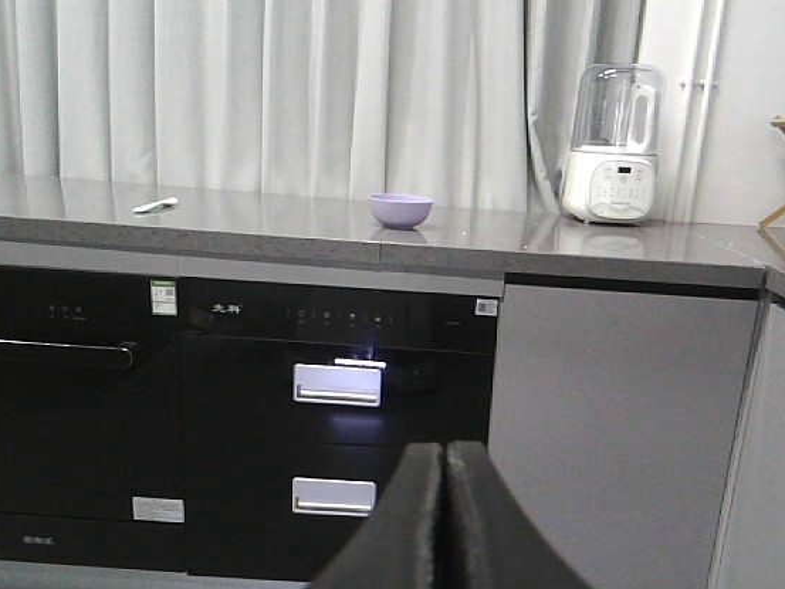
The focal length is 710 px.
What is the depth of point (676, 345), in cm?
131.0
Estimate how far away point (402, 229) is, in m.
1.414
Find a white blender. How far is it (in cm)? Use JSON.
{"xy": [612, 162], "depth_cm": 163.7}
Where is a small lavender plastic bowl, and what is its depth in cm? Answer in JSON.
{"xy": [398, 212], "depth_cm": 138.1}
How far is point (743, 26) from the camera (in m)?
1.745
